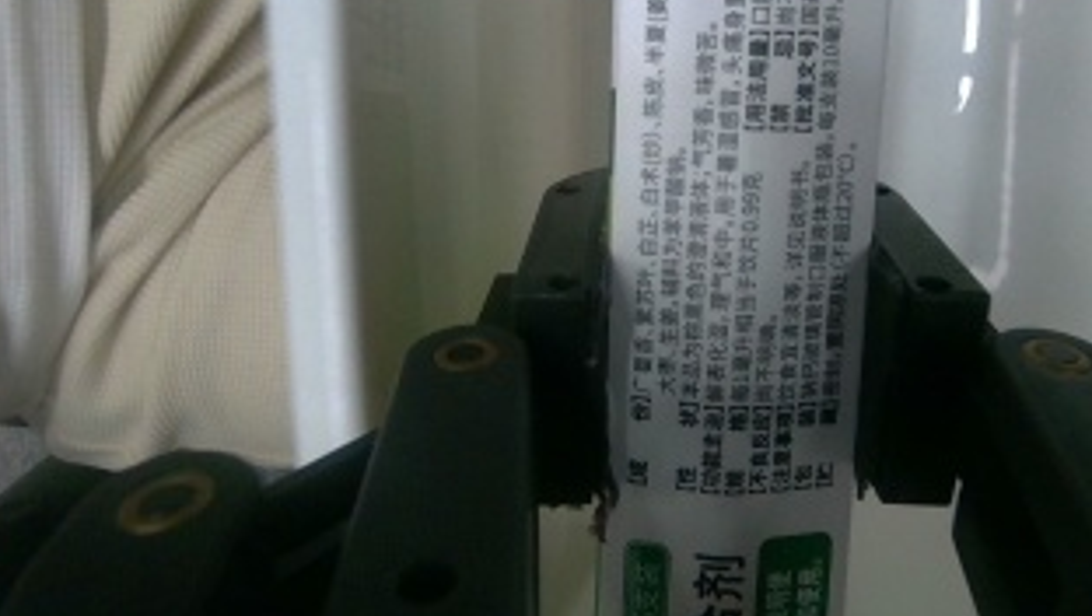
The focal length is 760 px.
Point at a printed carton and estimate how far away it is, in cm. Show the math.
Location: (750, 110)
Edge pixels: (610, 195), (872, 203)
Size in the image = sqrt((872 - 610)^2 + (203 - 195)^2) = 262 px
Actual size ≈ 2.9 cm
Distance from the camera = focal length * actual size / size in the image = 760 * 2.9 / 262 = 8.4 cm
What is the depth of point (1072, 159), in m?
0.20
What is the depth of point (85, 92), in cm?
22.9
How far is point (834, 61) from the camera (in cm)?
8.1
